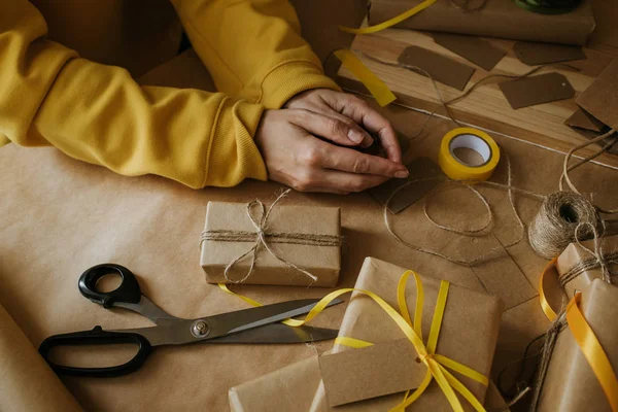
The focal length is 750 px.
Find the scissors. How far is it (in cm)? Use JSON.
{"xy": [177, 325], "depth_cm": 56.1}
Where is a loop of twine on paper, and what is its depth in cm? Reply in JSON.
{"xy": [459, 230], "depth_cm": 62.3}
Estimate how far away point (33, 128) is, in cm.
59.9
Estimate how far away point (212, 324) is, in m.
0.563
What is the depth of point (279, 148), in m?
0.620
